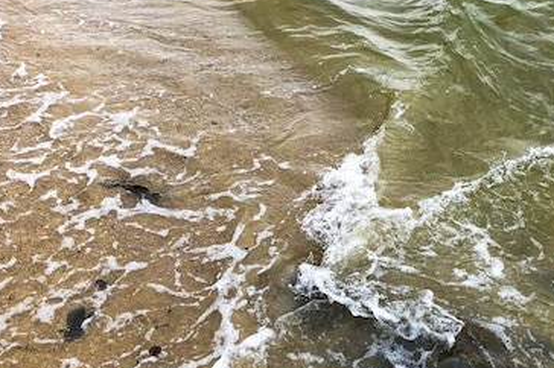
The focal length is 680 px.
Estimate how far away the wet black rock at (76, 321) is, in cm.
480.5
